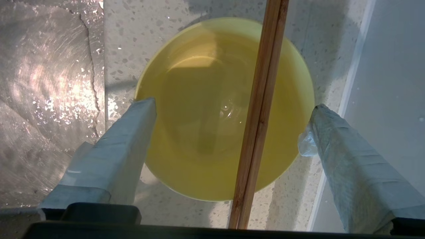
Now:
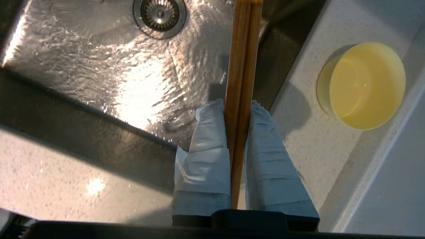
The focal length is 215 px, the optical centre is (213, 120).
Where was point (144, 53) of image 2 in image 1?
out of view
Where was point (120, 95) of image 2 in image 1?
out of view
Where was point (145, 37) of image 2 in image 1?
out of view
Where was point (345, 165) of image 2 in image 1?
[269, 212]
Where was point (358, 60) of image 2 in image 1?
[217, 60]
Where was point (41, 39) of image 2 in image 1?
out of view
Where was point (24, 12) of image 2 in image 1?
out of view
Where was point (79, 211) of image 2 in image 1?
out of view
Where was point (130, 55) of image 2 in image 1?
out of view
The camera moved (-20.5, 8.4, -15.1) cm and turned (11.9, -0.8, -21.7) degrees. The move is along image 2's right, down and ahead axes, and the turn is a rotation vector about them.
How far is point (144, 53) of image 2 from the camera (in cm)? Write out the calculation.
In image 1: out of view, so can't triangulate
Estimated depth: about 50.6 cm
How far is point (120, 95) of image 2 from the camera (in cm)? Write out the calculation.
In image 1: out of view, so can't triangulate
Estimated depth: about 50.4 cm
